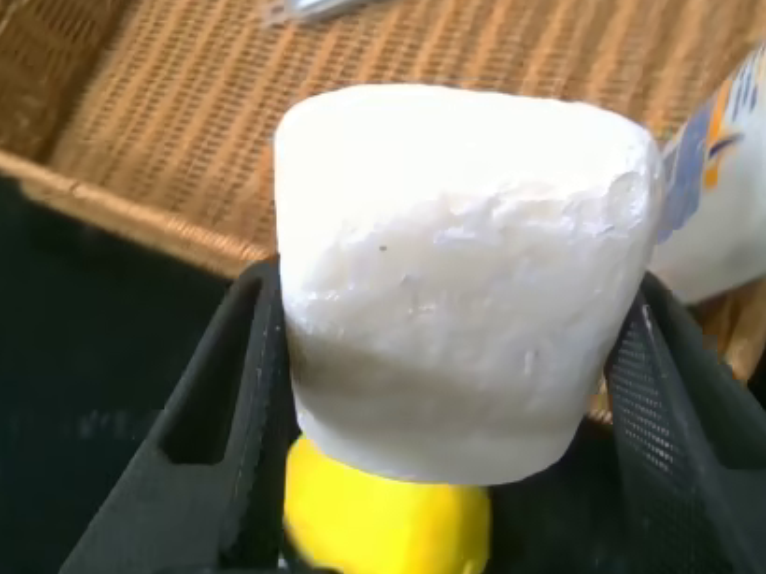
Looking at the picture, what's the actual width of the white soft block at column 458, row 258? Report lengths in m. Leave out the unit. 0.062
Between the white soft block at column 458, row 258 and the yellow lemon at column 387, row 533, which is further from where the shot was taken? yellow lemon
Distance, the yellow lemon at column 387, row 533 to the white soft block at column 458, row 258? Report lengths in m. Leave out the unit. 0.132
